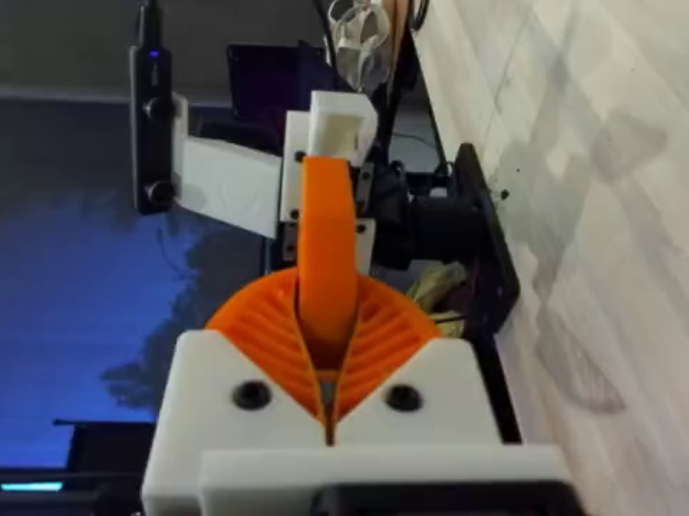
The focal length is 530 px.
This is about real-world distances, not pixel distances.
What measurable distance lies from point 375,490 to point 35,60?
143.51 inches

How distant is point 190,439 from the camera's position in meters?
0.125

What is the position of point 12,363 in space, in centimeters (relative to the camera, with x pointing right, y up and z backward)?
(-155.2, -49.4, -237.5)

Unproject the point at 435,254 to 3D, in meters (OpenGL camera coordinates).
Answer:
(0.085, 0.003, -0.501)

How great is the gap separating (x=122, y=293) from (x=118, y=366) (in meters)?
0.391

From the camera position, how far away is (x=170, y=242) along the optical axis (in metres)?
2.822

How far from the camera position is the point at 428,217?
19.30 inches

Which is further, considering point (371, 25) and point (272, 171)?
point (371, 25)

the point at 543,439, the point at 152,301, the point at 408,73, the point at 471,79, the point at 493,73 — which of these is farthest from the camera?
the point at 152,301

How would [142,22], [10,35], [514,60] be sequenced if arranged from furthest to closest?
[10,35] > [514,60] > [142,22]

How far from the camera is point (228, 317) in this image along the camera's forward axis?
0.551 feet

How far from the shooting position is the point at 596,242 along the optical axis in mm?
332

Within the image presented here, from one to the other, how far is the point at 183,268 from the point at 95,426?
3.440ft

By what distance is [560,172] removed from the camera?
380 millimetres

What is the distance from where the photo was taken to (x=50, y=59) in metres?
3.000

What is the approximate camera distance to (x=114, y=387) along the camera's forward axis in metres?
2.383

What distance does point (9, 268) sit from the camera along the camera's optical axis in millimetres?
2608

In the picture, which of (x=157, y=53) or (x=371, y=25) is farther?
(x=371, y=25)

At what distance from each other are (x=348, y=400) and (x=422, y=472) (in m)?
0.044

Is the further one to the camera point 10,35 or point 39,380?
point 10,35

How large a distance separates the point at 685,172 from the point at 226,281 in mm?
2620

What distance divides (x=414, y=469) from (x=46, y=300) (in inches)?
113.07

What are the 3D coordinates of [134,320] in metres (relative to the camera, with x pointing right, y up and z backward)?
(-1.047, -0.312, -2.563)
